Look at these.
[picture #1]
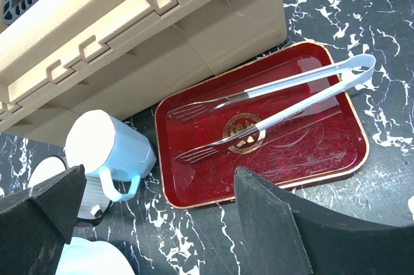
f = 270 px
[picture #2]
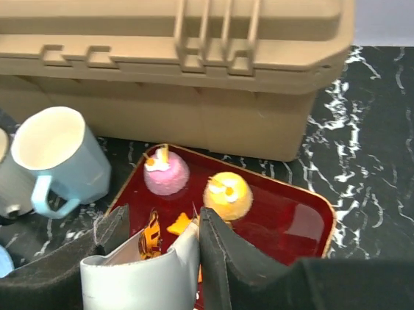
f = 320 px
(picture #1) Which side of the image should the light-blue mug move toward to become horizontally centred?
Right
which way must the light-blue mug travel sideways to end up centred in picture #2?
Right
